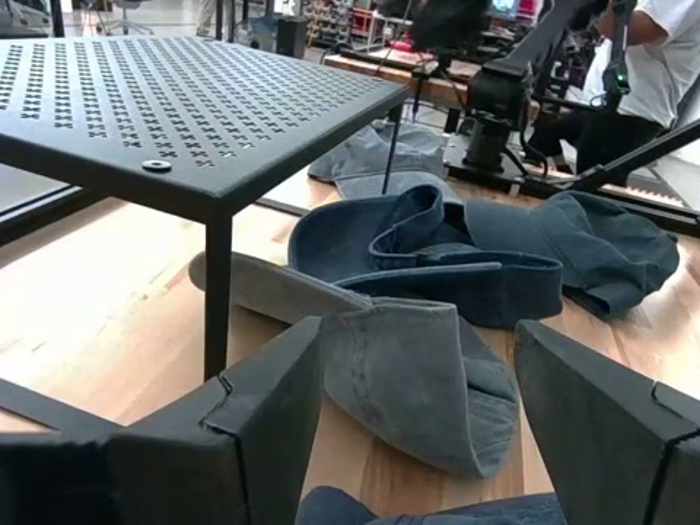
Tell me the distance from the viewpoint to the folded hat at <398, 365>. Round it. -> 25 centimeters
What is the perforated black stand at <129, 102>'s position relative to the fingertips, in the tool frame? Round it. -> 14 centimeters to the left, 5 centimeters up and 16 centimeters forward
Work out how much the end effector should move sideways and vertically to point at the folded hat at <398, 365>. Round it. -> 0 centimeters to the left and 8 centimeters down
